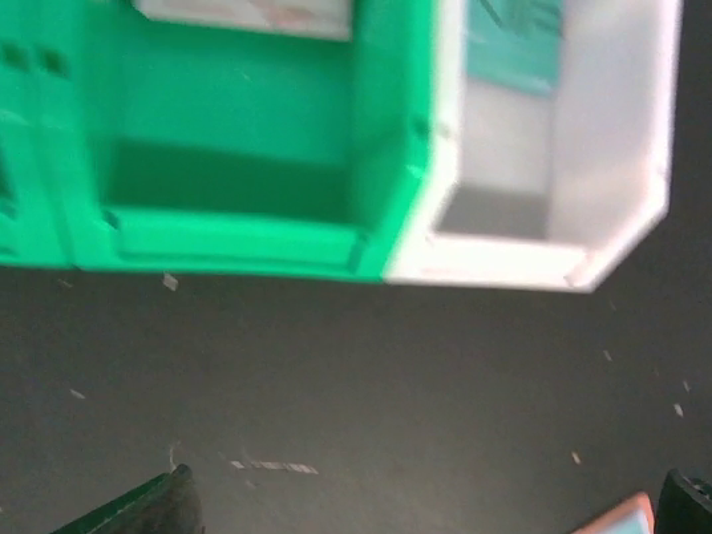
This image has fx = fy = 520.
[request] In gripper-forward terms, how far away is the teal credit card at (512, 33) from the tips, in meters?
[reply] 0.243 meters
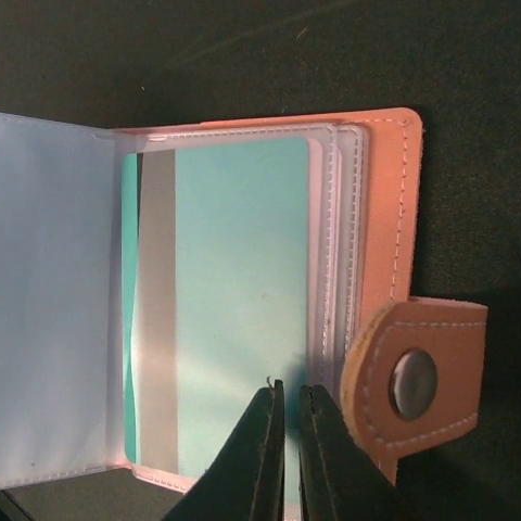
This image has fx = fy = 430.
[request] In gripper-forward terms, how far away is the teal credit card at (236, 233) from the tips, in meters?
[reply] 0.023 meters
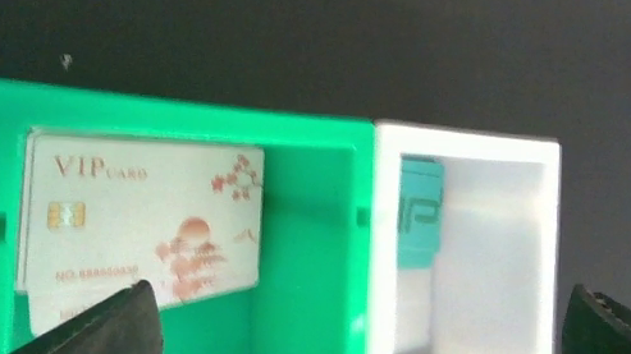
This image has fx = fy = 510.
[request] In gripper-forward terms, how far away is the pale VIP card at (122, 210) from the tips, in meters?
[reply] 0.085 meters
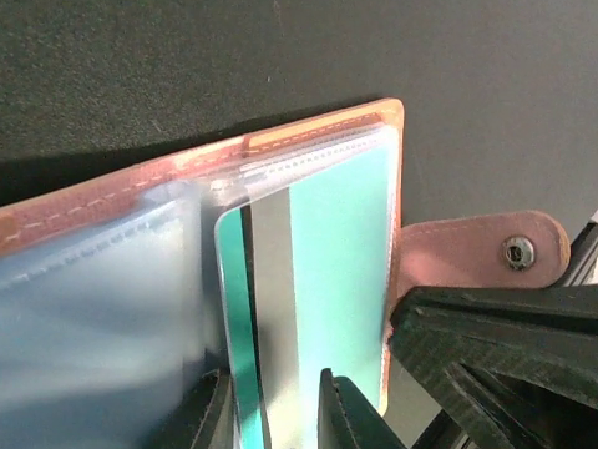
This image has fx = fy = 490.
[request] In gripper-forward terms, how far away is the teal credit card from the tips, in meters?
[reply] 0.014 meters
